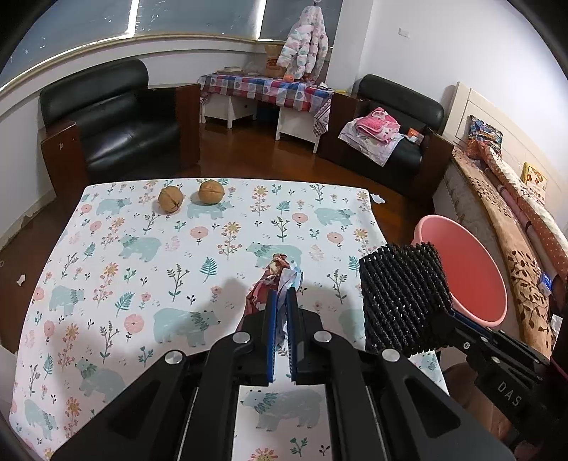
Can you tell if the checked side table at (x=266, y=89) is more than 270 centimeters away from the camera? No
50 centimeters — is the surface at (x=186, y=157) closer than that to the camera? No
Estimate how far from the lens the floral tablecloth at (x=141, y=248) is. 23.1 centimeters
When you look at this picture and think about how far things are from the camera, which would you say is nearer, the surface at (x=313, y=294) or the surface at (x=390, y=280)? The surface at (x=390, y=280)
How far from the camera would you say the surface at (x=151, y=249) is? 23.4 centimeters
